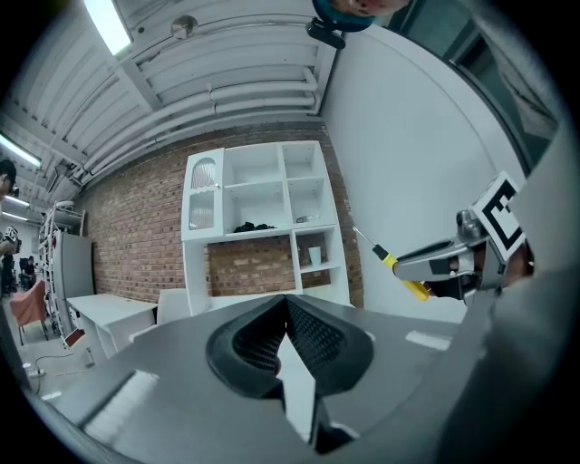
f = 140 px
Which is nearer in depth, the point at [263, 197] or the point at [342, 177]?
point at [263, 197]
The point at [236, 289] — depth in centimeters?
105.1
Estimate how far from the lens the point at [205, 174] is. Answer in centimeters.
85.6
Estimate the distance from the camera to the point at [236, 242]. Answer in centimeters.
111.4
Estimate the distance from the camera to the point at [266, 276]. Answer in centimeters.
108.9
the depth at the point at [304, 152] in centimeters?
106.2
